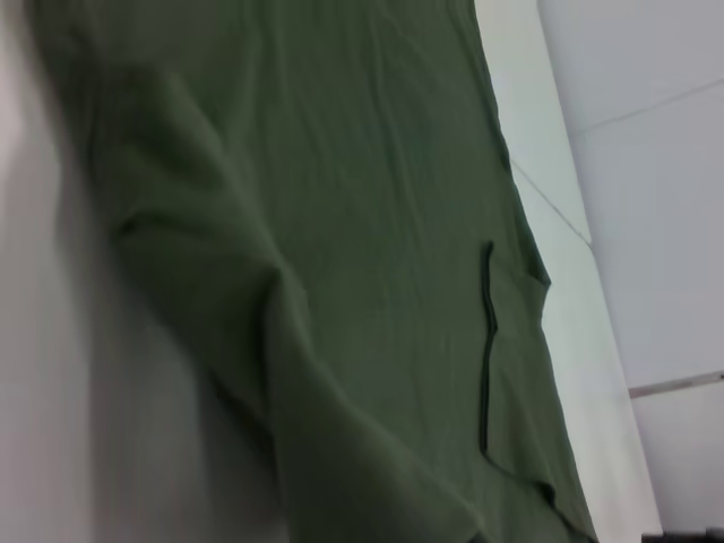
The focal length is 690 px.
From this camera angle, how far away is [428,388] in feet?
1.25

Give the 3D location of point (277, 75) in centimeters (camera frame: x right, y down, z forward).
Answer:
(-3.7, -9.7, 33.2)

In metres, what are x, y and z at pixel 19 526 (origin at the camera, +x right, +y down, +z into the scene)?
(-0.081, 0.061, 0.168)

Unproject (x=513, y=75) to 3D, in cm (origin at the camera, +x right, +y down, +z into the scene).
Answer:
(18.5, -23.6, 81.1)

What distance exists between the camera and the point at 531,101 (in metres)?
0.86

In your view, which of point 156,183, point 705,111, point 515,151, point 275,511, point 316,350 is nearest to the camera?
point 156,183

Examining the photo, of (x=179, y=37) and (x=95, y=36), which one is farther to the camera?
(x=179, y=37)

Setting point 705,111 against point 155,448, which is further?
point 705,111

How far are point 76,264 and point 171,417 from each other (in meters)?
0.06

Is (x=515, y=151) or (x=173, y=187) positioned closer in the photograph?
(x=173, y=187)

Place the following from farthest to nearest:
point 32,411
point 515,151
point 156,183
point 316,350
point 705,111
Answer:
1. point 705,111
2. point 515,151
3. point 316,350
4. point 156,183
5. point 32,411

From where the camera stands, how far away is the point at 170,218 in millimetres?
211

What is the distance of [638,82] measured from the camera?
3.311ft

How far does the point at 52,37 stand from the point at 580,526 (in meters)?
0.47

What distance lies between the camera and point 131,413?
206 millimetres

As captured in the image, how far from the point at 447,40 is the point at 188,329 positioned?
451 millimetres

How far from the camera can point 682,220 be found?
0.93m

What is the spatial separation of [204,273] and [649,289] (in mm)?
839

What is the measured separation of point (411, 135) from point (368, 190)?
9.8cm

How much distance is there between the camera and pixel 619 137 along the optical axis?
3.299 ft

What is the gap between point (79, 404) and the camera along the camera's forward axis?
192 millimetres

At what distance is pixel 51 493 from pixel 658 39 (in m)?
1.06

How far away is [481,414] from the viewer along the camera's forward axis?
1.432ft
